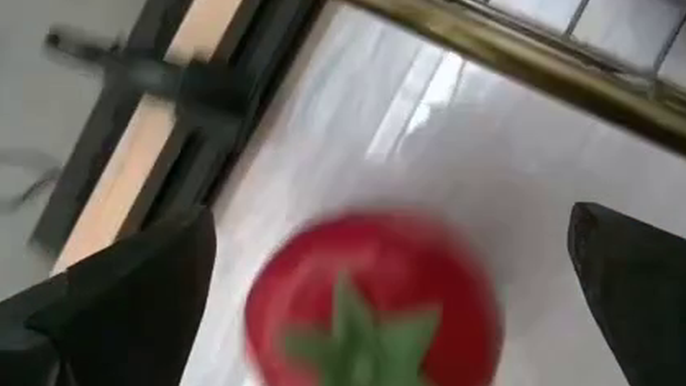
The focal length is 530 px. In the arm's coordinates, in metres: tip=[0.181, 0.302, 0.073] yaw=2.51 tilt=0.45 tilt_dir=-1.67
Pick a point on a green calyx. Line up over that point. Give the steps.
Green calyx: pixel (371, 322)
Spot straight below the gripper: (426, 201)
Error right in the picture ≈ -0.008 m
Error up in the picture ≈ -0.025 m
Picture right, in the arm's axes = (cos(yaw), sin(yaw)) = (cos(2.51), sin(2.51)) = (-0.807, 0.590)
Picture up, in the arm's axes = (-sin(yaw), cos(yaw)) = (-0.590, -0.807)
Move = error right × picture right + error up × picture up = -0.008 × (-0.807, 0.590) + (-0.025) × (-0.590, -0.807) = (0.021, 0.015) m
Goal = tip + move = (0.181, 0.302) + (0.021, 0.015) = (0.202, 0.317) m
Length of the move = √(0.021² + 0.015²) = 0.026 m
Lined up to begin with (within 0.02 m)? 0.026 ≥ 0.02, so no
